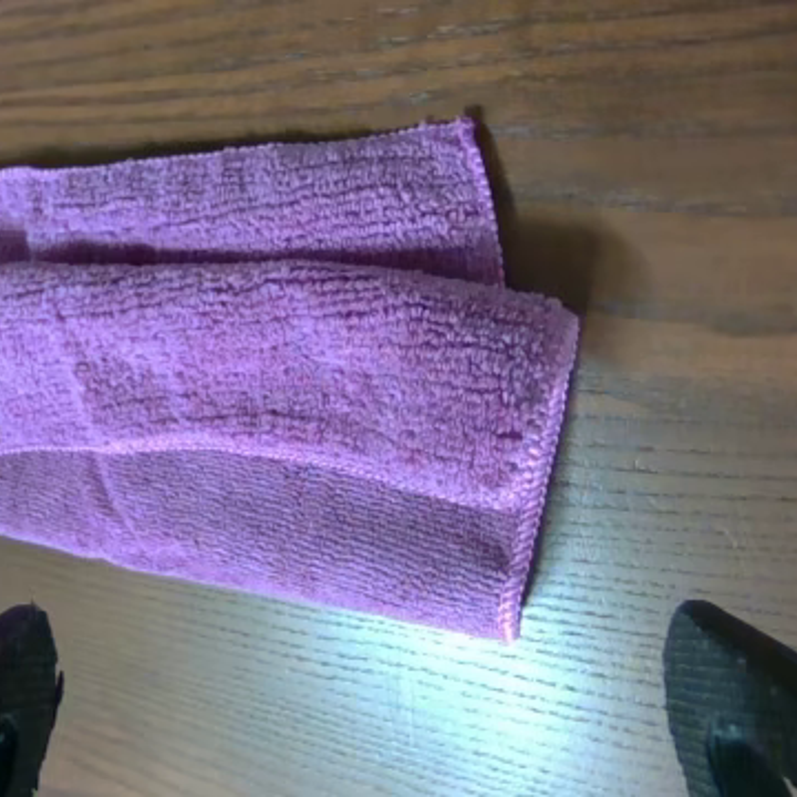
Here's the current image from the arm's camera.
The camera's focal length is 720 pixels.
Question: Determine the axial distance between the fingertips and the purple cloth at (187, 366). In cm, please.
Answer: 11.0 cm

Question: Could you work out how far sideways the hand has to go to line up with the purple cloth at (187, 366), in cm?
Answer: left by 4.5 cm

